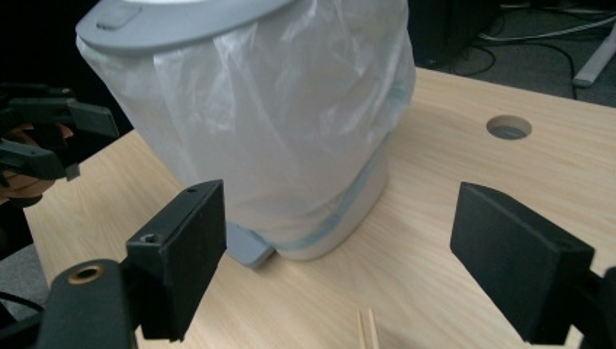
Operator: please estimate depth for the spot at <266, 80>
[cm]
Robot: 16.4 cm
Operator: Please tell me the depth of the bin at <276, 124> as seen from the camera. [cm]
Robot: 17.7 cm
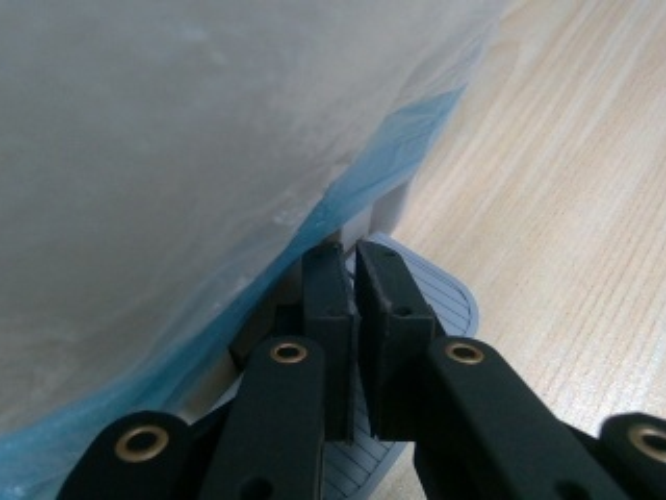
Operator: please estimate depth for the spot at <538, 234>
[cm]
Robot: 14.7 cm
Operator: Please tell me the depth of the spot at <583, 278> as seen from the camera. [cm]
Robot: 13.7 cm
